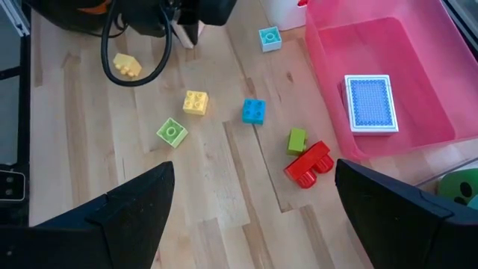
1. How wide should I open the fingers to get around the light-green block at pixel 172,131?
37 mm.
2. How far is the light-green block at pixel 172,131 from where the picture was taken?
371 mm.
3. Am I right that the blue four-stud block at pixel 255,105 is wider than 50 mm?
No.
4. Is the yellow block at pixel 195,107's width bigger than 60 mm?
No.
5. How much distance lies between the blue four-stud block at pixel 255,105 and the yellow block at pixel 195,107, point to point?
92 mm.
